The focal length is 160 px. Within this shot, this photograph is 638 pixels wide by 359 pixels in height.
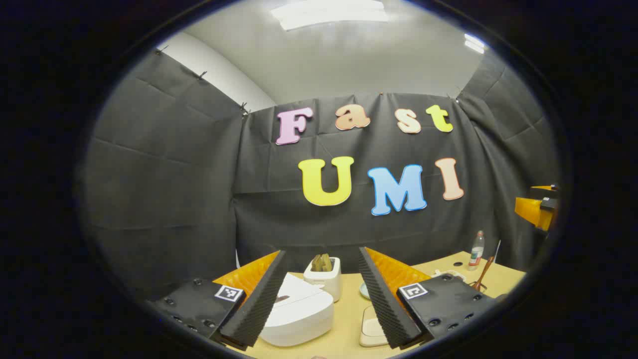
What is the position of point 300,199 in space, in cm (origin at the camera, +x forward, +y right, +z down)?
(101.8, -12.5, 12.8)

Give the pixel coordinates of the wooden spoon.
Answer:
(483, 274)

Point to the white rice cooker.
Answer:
[299, 311]

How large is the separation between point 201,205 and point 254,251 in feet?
1.72

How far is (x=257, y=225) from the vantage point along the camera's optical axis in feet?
3.38

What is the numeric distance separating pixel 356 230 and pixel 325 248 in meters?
0.23

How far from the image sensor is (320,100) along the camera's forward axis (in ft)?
3.98

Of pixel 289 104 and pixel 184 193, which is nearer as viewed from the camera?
pixel 184 193

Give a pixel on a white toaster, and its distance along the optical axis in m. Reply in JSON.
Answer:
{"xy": [324, 276], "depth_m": 0.501}

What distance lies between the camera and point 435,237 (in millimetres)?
775

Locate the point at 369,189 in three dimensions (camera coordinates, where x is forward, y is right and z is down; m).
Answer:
(0.947, 0.303, 0.055)

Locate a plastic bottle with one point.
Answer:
[477,249]

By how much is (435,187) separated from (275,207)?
1.09 meters

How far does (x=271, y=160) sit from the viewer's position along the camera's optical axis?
1.15m

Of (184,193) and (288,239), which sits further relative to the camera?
(288,239)

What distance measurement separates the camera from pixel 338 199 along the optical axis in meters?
0.96

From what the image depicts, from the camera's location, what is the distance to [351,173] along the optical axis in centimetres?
99.5

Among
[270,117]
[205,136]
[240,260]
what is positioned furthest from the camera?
[270,117]

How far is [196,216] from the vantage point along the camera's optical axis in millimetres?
759

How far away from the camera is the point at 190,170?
29.95 inches

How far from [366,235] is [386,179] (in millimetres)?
409
